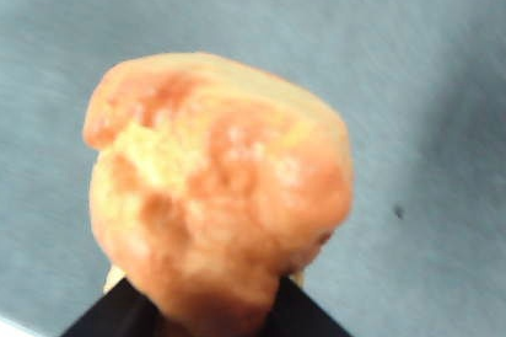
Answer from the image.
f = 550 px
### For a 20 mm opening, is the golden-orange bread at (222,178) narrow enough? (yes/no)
No.

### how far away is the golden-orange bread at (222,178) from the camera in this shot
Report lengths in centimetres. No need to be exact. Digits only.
9

